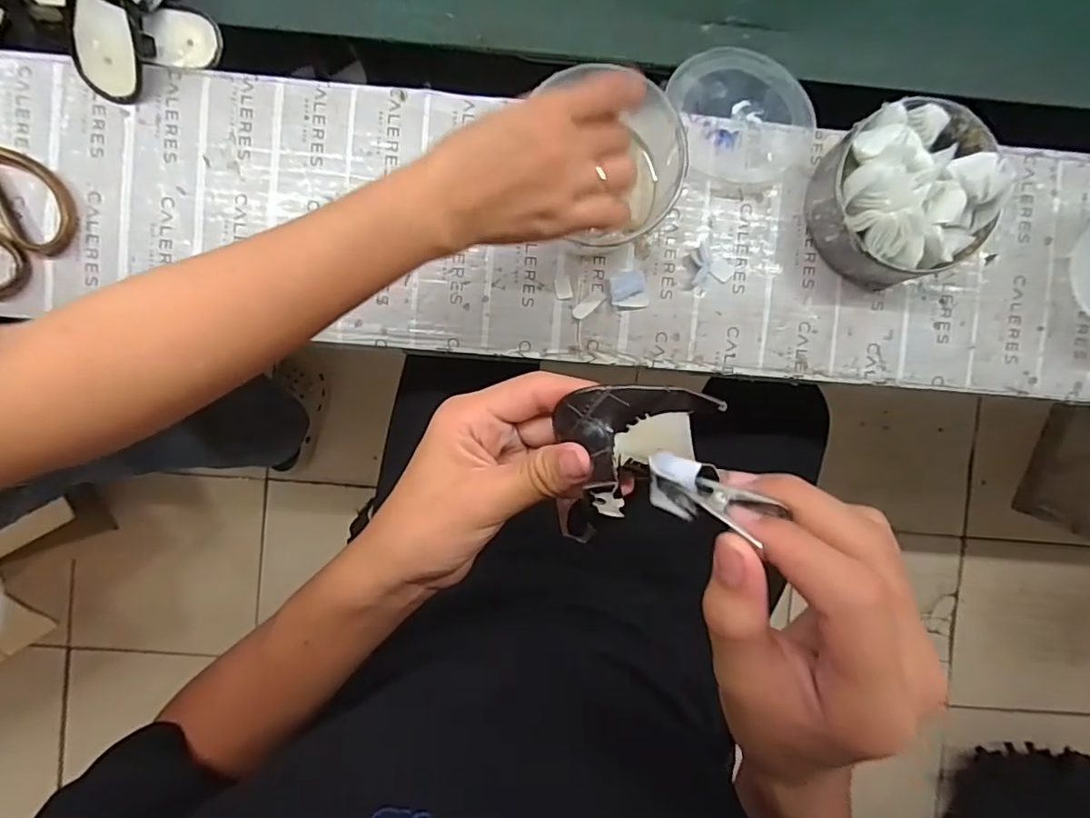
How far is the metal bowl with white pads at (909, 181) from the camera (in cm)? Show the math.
Edge pixels: (806, 191), (1012, 190)
Real size ≈ 14.9 cm
Apparent size = sqrt((1012 - 806)^2 + (191 - 190)^2) = 206 px
Focal length ≈ 570 px
Depth = focal length * real size / apparent size = 570 * 14.9 / 206 = 41.2 cm
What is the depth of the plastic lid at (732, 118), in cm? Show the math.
Edge pixels: (672, 105), (812, 105)
Real size ≈ 10.9 cm
Apparent size = 812 - 672 = 140 px
Depth = focal length * real size / apparent size = 570 * 10.9 / 140 = 44.4 cm
